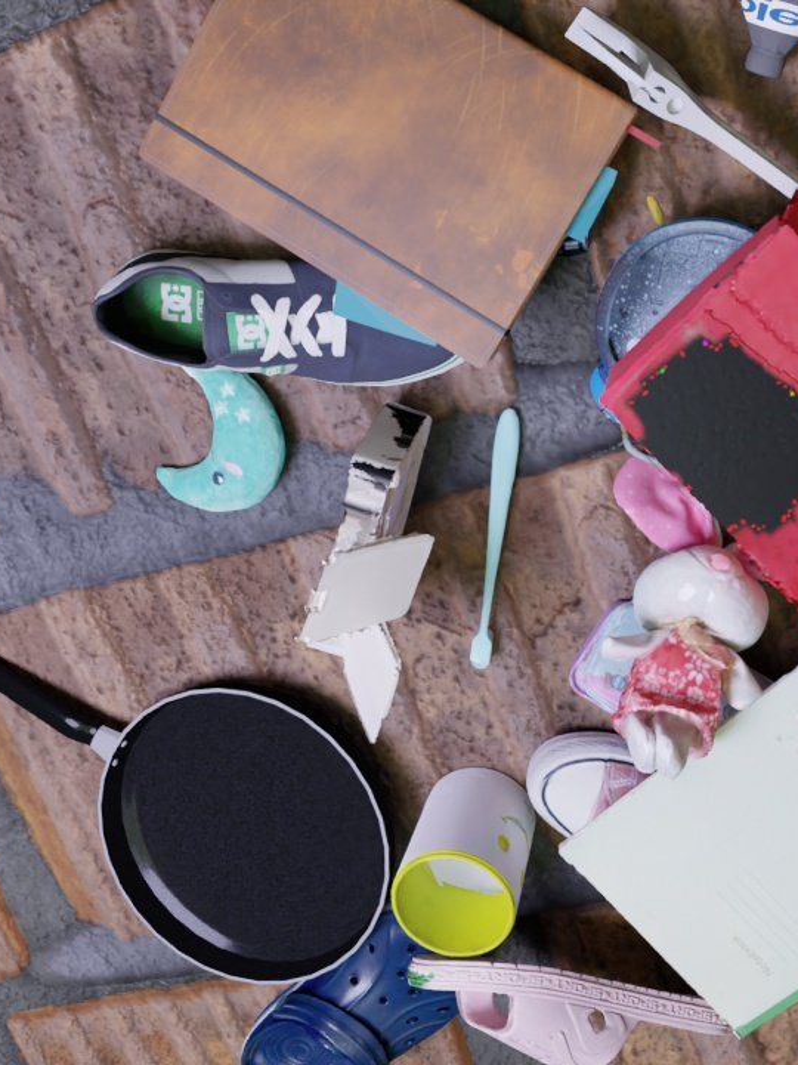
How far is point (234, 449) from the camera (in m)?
0.860
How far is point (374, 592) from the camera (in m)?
0.767
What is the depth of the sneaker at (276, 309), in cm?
80.8
